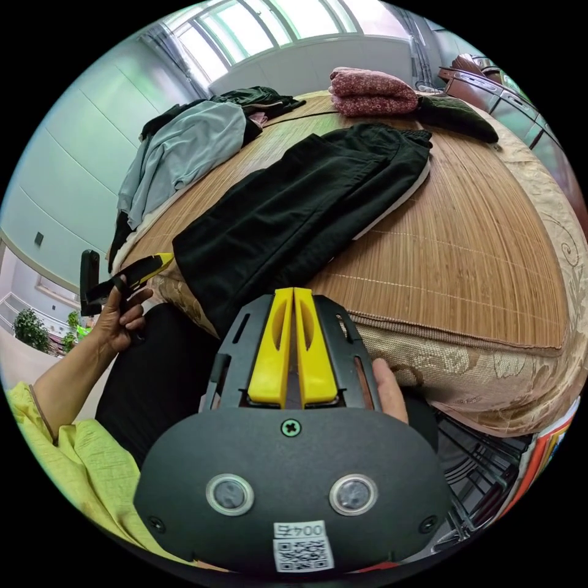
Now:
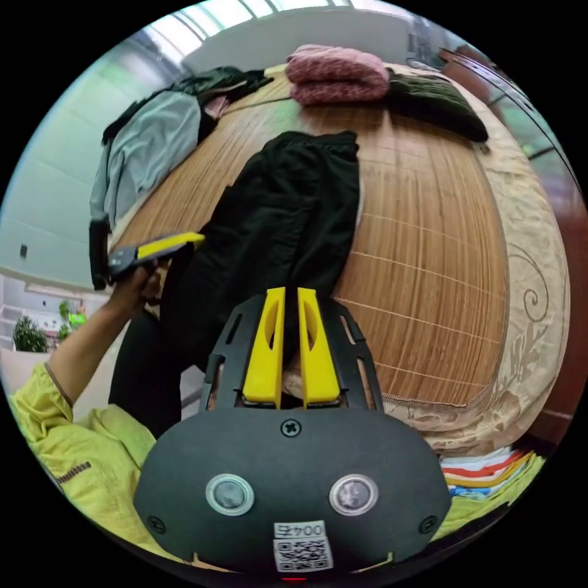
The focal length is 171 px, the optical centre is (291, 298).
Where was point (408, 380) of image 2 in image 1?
[527, 325]
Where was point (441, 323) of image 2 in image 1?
[527, 268]
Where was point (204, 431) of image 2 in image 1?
on the gripper
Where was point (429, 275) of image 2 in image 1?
[503, 229]
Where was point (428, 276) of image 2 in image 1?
[504, 230]
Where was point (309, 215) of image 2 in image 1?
[399, 174]
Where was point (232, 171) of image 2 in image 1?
hidden
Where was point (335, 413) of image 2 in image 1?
on the gripper
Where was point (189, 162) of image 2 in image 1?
[234, 160]
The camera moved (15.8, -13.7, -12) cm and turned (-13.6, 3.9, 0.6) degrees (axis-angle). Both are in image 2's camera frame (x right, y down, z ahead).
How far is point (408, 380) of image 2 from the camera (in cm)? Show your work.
Match in image 1: (527, 325)
Lens distortion: too large to triangulate
Estimated depth ~ 24.8 cm
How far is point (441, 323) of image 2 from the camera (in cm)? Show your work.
Match in image 1: (527, 268)
Lens distortion: too large to triangulate
Estimated depth ~ 24.5 cm
